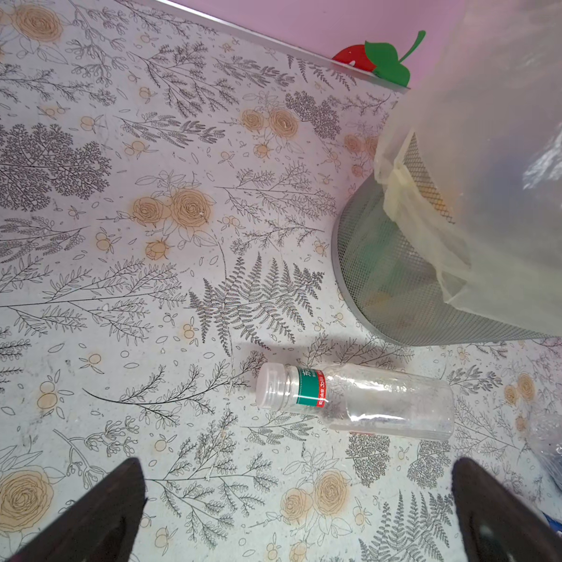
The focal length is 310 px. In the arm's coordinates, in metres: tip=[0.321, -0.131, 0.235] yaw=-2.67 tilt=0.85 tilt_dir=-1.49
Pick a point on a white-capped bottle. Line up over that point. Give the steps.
White-capped bottle: pixel (362, 399)
Going straight down, the gripper lands at: (208, 422)
Gap right in the image ~ 0.127 m
Gap up in the image ~ 0.018 m
Image right, in the arm's axes = (cos(yaw), sin(yaw)) = (cos(-2.67), sin(-2.67)) = (-0.891, -0.454)
Image up, in the arm's axes = (-sin(yaw), cos(yaw)) = (0.454, -0.891)
Move = gap right * image right + gap up * image up = 0.127 * (-0.891, -0.454) + 0.018 * (0.454, -0.891) = (-0.105, -0.074) m
Goal = tip + move = (0.321, -0.131) + (-0.105, -0.074) = (0.216, -0.205) m
Length of the move = sqrt((-0.105)**2 + (-0.074)**2) = 0.128 m
Lined up already (within 0.02 m)? 0.128 >= 0.02, so no
